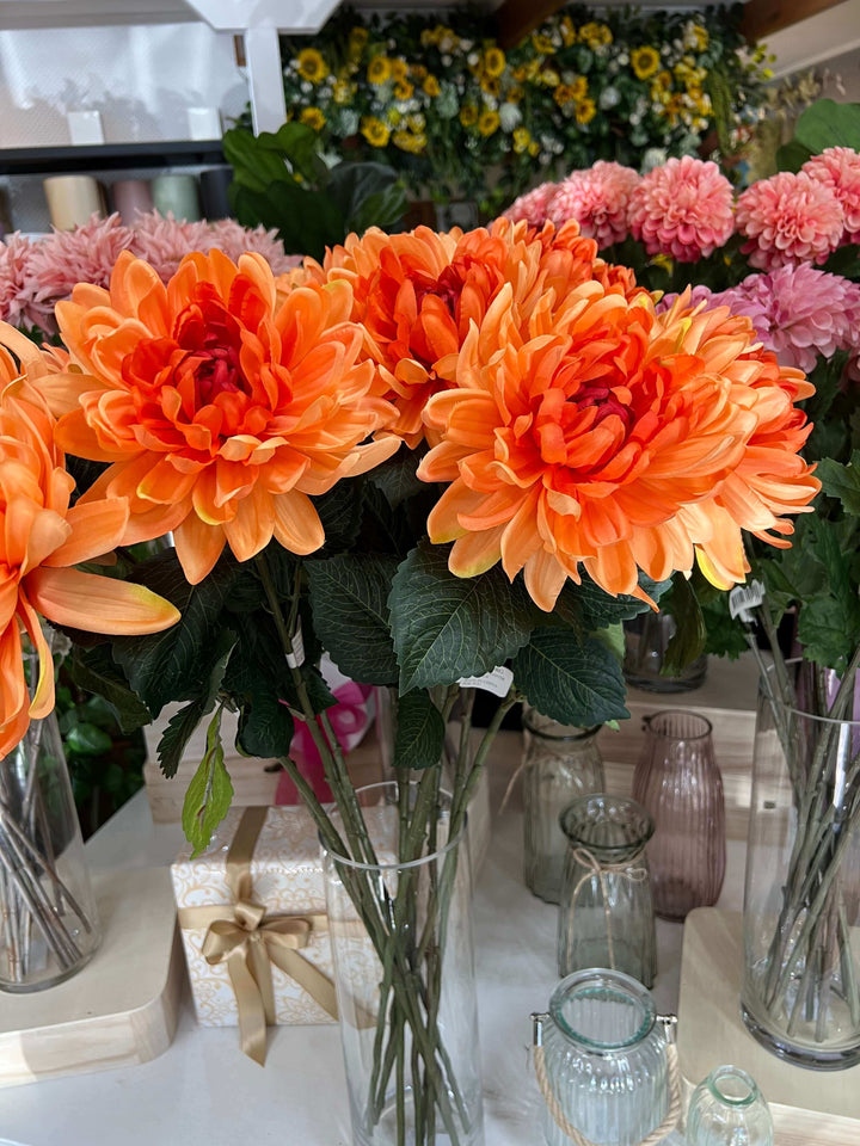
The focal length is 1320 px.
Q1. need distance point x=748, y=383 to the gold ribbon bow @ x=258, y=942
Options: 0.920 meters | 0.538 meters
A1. 0.538 meters

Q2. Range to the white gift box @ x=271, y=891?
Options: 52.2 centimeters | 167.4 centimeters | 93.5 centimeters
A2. 93.5 centimeters

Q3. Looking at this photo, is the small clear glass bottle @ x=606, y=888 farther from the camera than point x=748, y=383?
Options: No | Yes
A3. Yes

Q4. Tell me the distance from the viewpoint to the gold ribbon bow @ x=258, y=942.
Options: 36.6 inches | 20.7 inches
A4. 36.6 inches

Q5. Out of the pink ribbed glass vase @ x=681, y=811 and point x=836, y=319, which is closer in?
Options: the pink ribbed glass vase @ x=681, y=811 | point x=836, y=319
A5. point x=836, y=319

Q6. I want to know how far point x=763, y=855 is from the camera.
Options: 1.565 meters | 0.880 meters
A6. 0.880 meters

